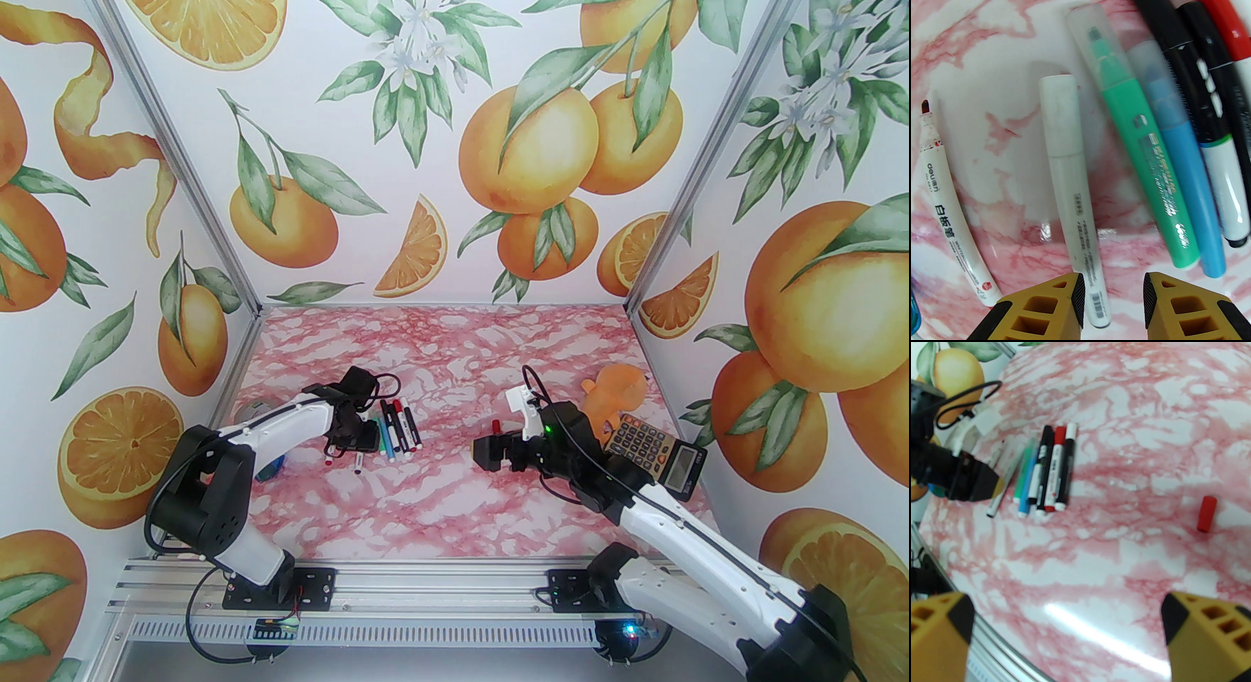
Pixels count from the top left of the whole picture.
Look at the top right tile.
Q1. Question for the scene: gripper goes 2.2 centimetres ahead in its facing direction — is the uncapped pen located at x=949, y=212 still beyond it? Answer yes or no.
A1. no

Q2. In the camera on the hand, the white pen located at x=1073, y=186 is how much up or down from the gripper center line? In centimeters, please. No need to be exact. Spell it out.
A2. up by four centimetres

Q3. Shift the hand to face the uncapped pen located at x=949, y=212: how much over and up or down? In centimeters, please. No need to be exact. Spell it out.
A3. left by eight centimetres, then up by two centimetres

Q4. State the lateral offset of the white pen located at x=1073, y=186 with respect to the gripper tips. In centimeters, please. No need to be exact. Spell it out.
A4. left by one centimetre

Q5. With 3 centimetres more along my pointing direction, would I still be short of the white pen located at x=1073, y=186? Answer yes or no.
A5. no

